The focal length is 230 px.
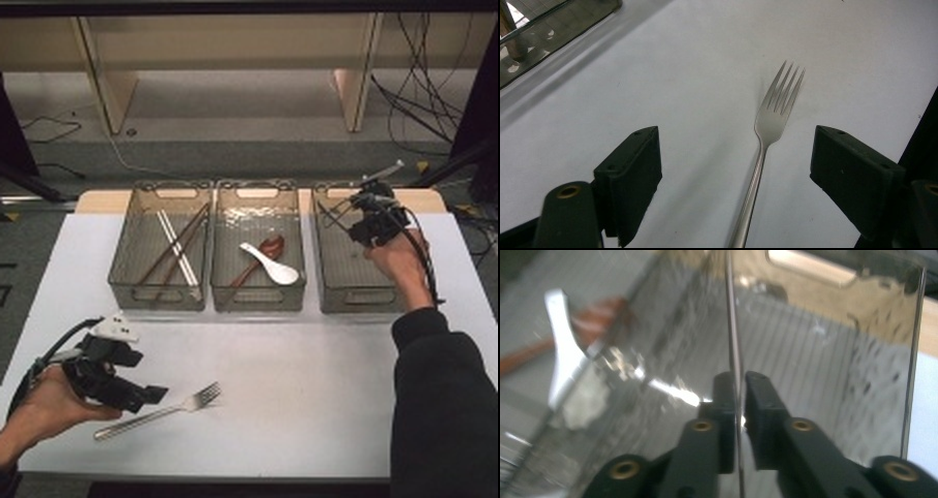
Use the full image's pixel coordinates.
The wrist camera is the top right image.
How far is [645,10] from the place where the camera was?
0.647ft

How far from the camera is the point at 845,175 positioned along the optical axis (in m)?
0.080

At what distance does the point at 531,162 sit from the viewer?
149 millimetres

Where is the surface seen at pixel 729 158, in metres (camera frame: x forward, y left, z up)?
(0.167, -0.008, -0.025)

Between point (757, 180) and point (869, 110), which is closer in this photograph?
point (757, 180)

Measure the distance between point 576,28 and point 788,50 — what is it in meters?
0.175

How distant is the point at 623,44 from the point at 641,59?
0.020 meters

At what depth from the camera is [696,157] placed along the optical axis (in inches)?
6.44

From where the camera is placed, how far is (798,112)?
186mm

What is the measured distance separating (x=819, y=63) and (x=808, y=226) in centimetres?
13.9

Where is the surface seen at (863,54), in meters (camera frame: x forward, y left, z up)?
(0.213, -0.139, 0.067)

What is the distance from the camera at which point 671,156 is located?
0.162 m

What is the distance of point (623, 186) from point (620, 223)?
0.039 feet

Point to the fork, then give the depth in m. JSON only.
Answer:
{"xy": [768, 128], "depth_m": 0.178}

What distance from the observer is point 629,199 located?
0.069m

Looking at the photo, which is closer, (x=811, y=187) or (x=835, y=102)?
(x=811, y=187)

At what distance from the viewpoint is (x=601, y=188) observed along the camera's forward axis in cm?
6.4
